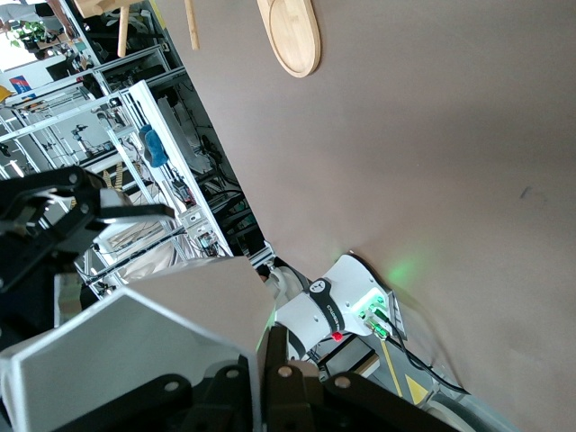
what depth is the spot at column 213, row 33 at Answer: 86.6 cm
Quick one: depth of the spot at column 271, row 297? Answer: 17.4 cm
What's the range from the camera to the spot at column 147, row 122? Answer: 281.5 cm
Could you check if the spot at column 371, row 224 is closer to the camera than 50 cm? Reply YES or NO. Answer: NO
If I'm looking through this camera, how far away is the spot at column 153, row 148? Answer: 278.9 cm
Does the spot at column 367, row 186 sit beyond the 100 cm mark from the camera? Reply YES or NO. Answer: NO
